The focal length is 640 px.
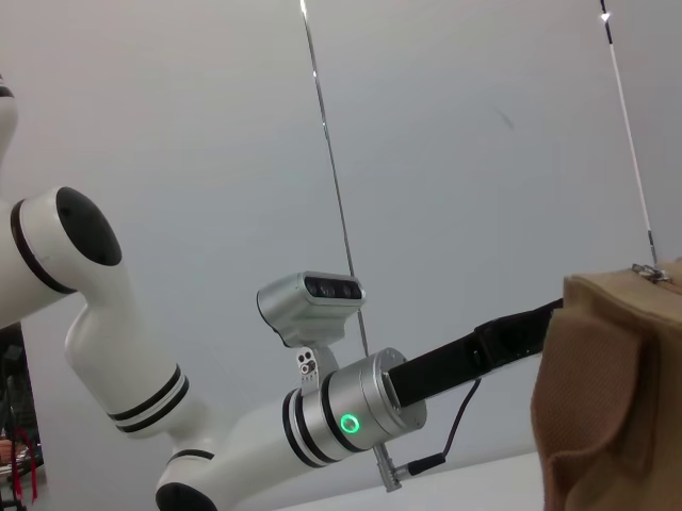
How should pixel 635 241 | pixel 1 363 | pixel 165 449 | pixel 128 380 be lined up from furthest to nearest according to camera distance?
pixel 1 363, pixel 635 241, pixel 165 449, pixel 128 380

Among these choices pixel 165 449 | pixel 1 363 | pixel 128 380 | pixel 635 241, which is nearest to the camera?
pixel 128 380

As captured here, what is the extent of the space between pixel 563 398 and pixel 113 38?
0.744 m

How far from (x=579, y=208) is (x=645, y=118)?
0.484 ft

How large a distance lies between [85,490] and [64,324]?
0.637ft

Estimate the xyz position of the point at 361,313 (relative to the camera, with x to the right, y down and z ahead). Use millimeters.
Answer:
(17, 71, 812)

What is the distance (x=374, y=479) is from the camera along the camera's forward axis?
80.0cm

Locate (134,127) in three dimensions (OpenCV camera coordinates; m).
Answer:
(-0.260, -0.159, 0.792)

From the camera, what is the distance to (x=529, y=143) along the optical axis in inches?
34.02

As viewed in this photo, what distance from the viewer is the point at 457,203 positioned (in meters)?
0.843

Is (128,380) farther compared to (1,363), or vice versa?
(1,363)

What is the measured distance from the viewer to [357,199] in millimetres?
824

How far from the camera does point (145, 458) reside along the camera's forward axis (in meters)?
0.766

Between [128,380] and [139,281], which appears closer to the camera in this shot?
[128,380]

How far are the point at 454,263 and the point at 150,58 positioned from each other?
45.9 centimetres

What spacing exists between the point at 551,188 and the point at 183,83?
49.4 cm

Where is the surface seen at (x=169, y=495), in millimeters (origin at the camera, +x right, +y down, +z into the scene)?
(-129, 172, 470)

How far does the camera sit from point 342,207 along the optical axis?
2.690 ft

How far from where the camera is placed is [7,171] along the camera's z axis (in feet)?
2.522

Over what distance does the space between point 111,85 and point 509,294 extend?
56.4cm

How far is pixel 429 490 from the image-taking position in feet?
2.495

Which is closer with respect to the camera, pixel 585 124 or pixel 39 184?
pixel 39 184

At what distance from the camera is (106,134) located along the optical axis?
0.787m
